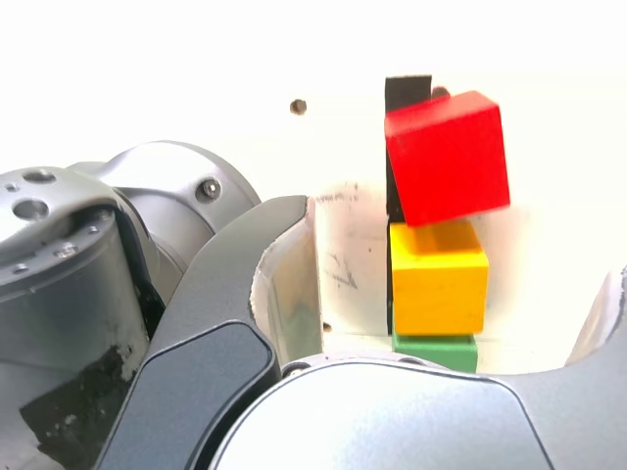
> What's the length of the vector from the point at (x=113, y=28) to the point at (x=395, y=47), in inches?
Between the point at (x=113, y=28) and the point at (x=395, y=47), the distance is 5.2 inches.
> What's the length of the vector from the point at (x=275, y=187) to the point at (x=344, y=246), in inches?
Between the point at (x=275, y=187) and the point at (x=344, y=246), the distance is 2.0 inches.
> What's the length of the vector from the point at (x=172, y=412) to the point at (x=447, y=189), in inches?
Between the point at (x=172, y=412) and the point at (x=447, y=189), the distance is 4.8 inches.
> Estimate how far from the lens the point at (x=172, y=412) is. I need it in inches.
In camera coordinates, the point at (x=172, y=412) has a depth of 2.4 inches.
